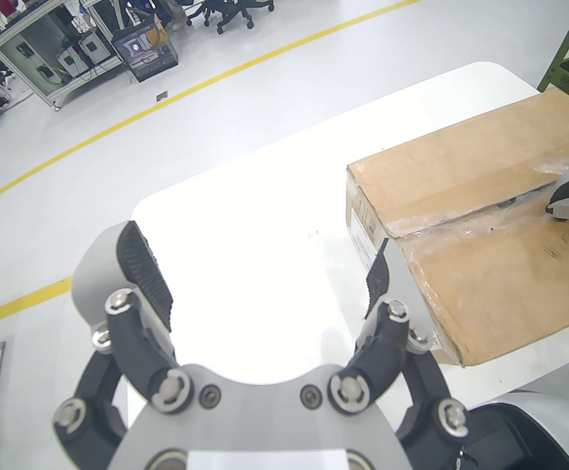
Estimate the true distance between the spot at (198, 15) and the spot at (310, 123). Tell me briefly. Roughly 2.80m.
Estimate the true distance between the spot at (320, 260) and the spot at (88, 77). Tell me briefly. Roughly 3.47m.
Estimate the true distance between the spot at (354, 187) and the spot at (273, 85). Tell me briefly. Roughly 1.84m.
